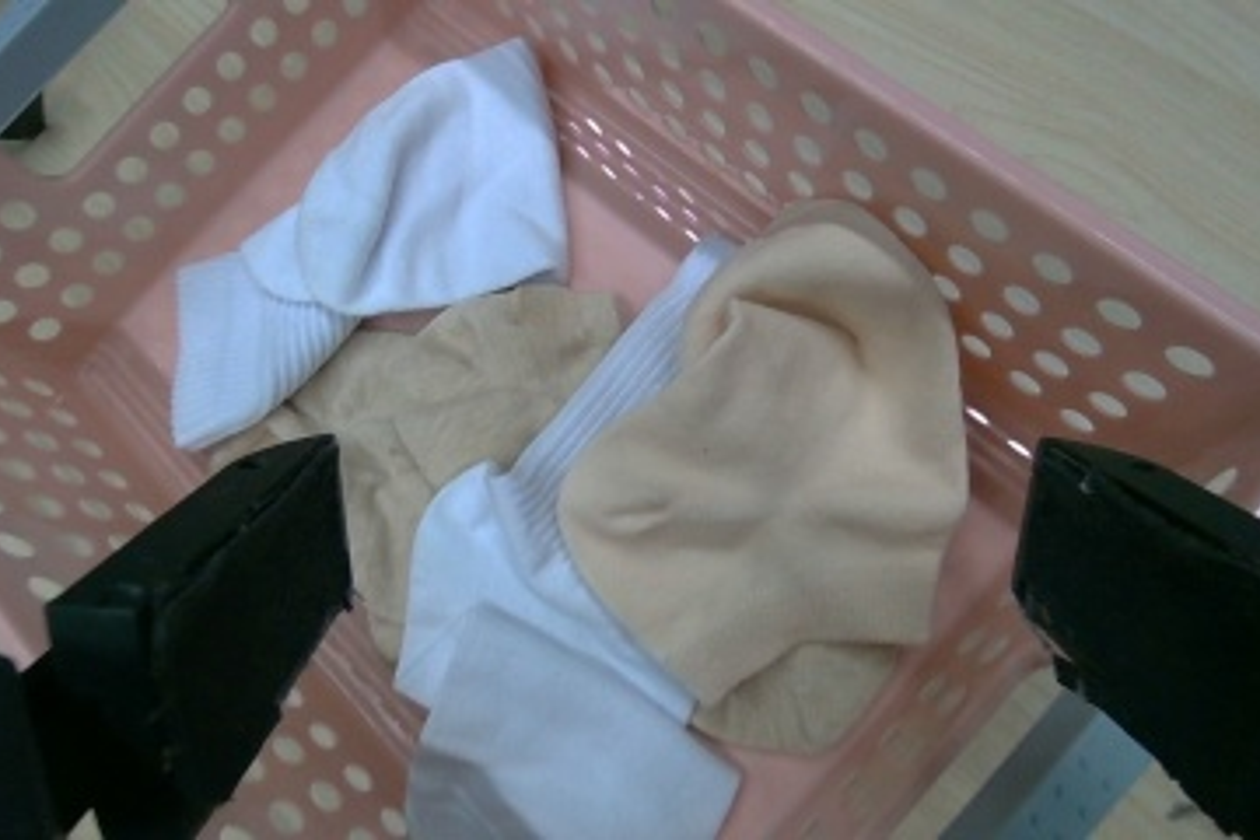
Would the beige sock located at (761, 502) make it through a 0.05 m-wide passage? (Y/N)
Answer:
N.
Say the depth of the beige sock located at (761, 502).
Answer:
0.189 m.
